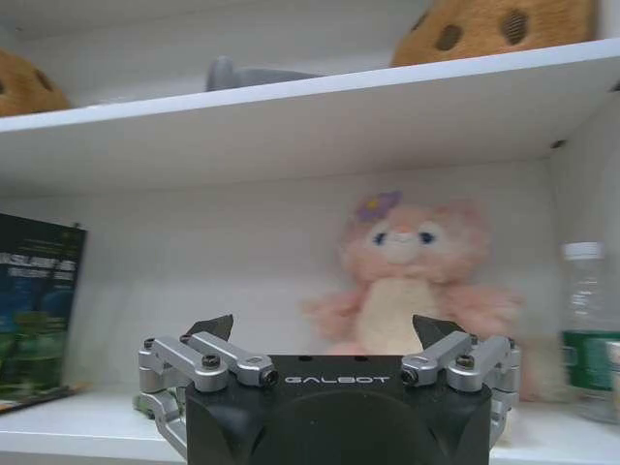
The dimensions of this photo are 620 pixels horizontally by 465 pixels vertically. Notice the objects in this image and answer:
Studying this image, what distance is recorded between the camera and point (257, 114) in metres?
0.414

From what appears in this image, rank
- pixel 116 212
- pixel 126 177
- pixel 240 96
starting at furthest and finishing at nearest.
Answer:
pixel 116 212 > pixel 126 177 > pixel 240 96

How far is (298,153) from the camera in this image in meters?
0.518

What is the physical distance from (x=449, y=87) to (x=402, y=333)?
25.8 cm

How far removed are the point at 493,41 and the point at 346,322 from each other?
0.372 meters

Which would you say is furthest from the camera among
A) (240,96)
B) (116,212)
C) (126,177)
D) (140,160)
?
(116,212)

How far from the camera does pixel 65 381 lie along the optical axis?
63.3 centimetres

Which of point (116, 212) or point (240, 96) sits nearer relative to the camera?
point (240, 96)

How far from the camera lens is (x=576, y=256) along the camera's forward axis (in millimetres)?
404

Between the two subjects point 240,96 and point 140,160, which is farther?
point 140,160

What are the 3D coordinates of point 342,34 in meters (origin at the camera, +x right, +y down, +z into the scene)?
(0.062, -0.343, 0.643)

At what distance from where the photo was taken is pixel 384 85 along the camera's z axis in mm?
365

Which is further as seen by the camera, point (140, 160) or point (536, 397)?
point (140, 160)

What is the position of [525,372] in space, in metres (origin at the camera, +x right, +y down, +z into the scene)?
(0.263, 0.164, 0.453)

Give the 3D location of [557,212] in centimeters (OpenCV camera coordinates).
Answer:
(35.1, -3.3, 52.7)

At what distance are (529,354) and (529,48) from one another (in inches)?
13.95

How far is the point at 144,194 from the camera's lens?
66.6 cm

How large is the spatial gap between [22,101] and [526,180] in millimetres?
793

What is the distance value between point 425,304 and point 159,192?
480 millimetres

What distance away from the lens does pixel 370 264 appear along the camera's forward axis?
1.555 feet

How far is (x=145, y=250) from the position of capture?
649 millimetres

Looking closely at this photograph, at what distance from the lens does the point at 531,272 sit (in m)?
0.528

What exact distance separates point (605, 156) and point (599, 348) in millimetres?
207
